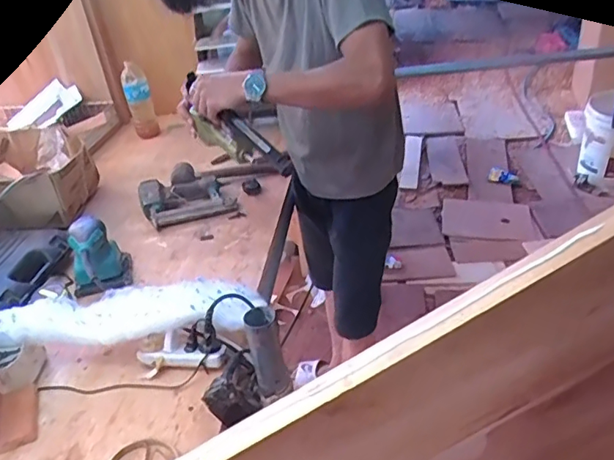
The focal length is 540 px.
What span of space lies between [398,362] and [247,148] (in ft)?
2.49

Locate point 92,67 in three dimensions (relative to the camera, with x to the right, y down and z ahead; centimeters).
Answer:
(-71.7, -54.5, 179.1)

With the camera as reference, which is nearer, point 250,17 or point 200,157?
point 250,17

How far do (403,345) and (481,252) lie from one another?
2014mm

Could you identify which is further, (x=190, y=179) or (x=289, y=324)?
(x=289, y=324)

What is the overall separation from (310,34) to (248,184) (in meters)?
0.47

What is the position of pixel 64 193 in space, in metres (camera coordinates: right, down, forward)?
(-0.576, -0.088, 1.275)

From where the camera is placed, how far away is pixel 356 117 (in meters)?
1.01

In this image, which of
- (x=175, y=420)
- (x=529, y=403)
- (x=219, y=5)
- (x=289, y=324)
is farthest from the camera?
(x=289, y=324)

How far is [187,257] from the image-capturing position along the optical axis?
1.15 m

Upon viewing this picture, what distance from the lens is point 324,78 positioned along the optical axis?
93.6 cm

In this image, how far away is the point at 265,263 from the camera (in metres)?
1.07

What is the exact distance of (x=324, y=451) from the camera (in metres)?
0.33

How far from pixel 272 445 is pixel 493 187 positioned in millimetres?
2557

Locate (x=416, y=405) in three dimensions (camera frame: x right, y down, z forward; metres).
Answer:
(0.068, 0.108, 0.331)

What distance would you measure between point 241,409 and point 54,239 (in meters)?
0.63

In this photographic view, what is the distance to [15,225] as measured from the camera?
124.8 cm

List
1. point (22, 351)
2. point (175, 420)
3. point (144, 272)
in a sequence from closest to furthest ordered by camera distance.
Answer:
point (175, 420) < point (22, 351) < point (144, 272)

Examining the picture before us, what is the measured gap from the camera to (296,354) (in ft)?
6.84

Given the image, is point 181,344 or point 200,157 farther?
point 200,157

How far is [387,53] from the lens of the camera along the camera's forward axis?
2.948 ft

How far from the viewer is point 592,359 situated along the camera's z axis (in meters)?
0.34

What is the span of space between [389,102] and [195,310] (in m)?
0.55
